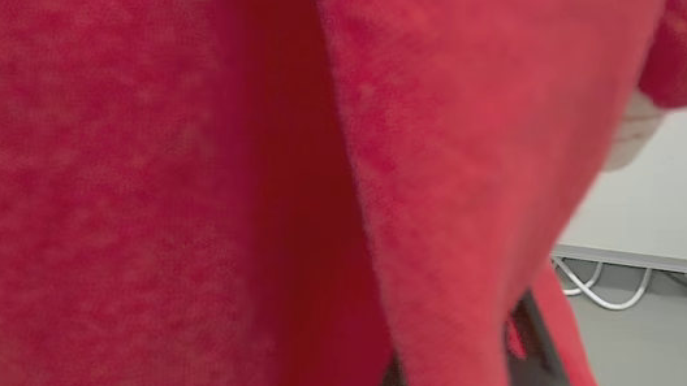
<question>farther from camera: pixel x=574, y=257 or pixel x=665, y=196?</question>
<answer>pixel x=574, y=257</answer>
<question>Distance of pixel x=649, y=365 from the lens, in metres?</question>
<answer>0.659</answer>
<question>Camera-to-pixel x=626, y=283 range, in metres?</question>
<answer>0.772</answer>
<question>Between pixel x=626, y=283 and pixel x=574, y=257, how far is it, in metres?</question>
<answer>0.089</answer>
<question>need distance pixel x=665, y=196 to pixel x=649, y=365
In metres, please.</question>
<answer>0.195</answer>
